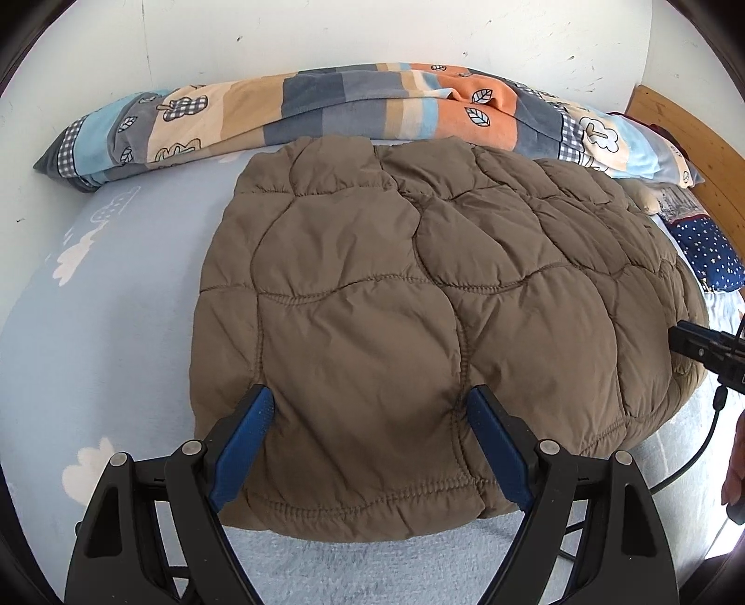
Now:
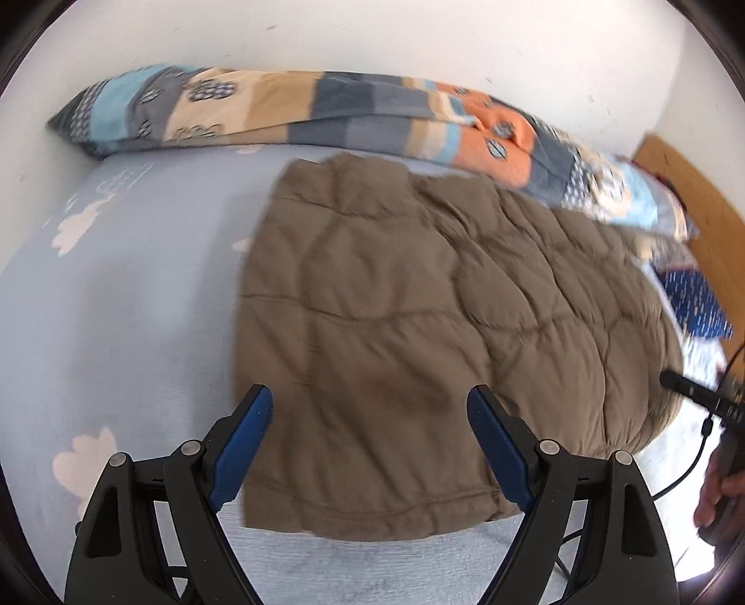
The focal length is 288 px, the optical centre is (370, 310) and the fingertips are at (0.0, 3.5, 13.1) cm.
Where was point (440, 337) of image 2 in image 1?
[394, 303]
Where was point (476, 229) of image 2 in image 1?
[447, 188]
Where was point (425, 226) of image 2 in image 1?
[386, 192]
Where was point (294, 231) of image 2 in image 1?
[250, 220]
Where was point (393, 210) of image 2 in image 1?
[352, 182]
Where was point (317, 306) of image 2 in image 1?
[265, 288]
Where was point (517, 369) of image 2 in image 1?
[494, 331]
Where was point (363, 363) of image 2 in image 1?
[310, 341]
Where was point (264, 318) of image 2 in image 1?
[218, 309]
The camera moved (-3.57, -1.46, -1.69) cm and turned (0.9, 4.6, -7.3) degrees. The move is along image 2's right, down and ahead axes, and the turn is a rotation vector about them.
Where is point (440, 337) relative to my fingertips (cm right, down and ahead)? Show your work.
In image 1: (394, 303)
Lens distortion: small
Without the rotation = (394, 303) rotated by (-0.9, -4.6, 7.3) degrees = (371, 309)
Parallax in x = 371 - 440 = -69 px
Pixels from centre = 371 - 370 = 1 px
Depth = (focal length × move right - pixels from centre × move ahead) / parallax = (288 × (-3.57) - 1 × (-1.69)) / (-69) = (-1028.16 - (-1.69)) / (-69) = -1026.47 / (-69) = 14.9 cm
Right of the camera = (x - centre x) × depth / focal length = (440 - 370) × 14.9 / 288 = 3.6 cm
Down from the camera = (y - centre y) × depth / focal length = (337 - 310) × 14.9 / 288 = 1.4 cm
Offset = (right, down, depth) - fingertips = (3.6, 1.4, 14.9) - (0.0, 3.5, 13.1) = (3.6, -2.1, 1.8) cm
Would the fingertips close on that exact spot? no
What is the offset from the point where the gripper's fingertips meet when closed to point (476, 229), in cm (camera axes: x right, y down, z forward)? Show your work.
In image 1: (447, 188)
Lens distortion: small
Without the rotation = (447, 188) rotated by (-0.9, -4.6, 7.3) degrees = (436, 205)
Parallax in x = 436 - 476 = -40 px
Pixels from centre = 436 - 370 = 66 px
Depth = (focal length × move right - pixels from centre × move ahead) / parallax = (288 × (-3.57) - 66 × (-1.69)) / (-40) = (-1028.16 - (-111.54)) / (-40) = -916.62 / (-40) = 22.9 cm
Right of the camera ≈ 9.1 cm
Down from the camera ≈ -7.0 cm
Offset = (right, down, depth) - fingertips = (9.1, -7.0, 22.9) - (0.0, 3.5, 13.1) = (9.1, -10.5, 9.8) cm
Would the fingertips close on that exact spot? no
